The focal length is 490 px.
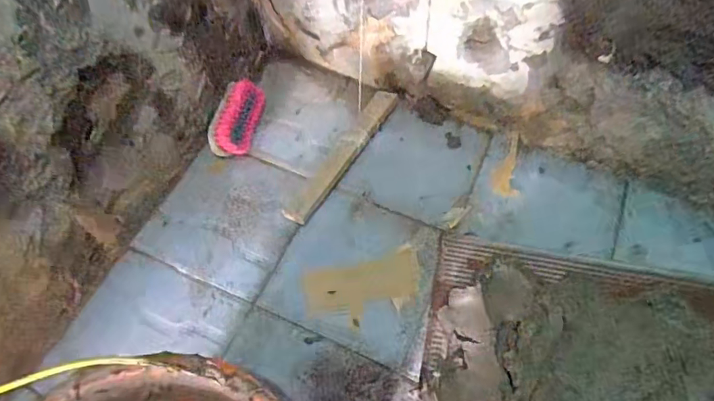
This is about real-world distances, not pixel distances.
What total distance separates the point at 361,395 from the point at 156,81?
0.473 meters

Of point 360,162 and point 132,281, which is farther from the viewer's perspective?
point 360,162

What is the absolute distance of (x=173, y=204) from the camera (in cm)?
70.1

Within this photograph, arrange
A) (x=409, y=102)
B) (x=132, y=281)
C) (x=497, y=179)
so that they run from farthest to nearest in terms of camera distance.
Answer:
(x=409, y=102) > (x=497, y=179) > (x=132, y=281)

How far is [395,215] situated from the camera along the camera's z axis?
686 millimetres

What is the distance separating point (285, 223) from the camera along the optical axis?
0.676 meters

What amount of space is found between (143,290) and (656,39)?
2.252ft

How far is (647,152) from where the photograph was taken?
65.4 cm

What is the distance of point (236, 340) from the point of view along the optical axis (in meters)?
0.601

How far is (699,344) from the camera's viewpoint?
1.784 feet

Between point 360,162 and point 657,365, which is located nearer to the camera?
point 657,365

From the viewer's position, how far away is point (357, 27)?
2.420ft

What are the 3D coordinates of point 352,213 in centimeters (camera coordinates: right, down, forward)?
(-0.6, 1.9, 68.0)

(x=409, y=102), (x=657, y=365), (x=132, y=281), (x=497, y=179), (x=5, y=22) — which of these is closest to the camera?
(x=5, y=22)

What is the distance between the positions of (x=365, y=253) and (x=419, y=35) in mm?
321

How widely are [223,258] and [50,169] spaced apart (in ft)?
0.748

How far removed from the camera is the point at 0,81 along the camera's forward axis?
46.1 centimetres

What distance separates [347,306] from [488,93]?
36.8 centimetres

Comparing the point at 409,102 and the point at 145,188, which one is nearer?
the point at 145,188

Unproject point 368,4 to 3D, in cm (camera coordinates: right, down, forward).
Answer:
(1.7, -28.1, 69.9)

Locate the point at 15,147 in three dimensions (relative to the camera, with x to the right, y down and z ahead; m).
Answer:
(-0.346, -0.054, 0.494)

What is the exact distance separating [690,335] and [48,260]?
738 millimetres

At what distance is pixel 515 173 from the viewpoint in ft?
2.340
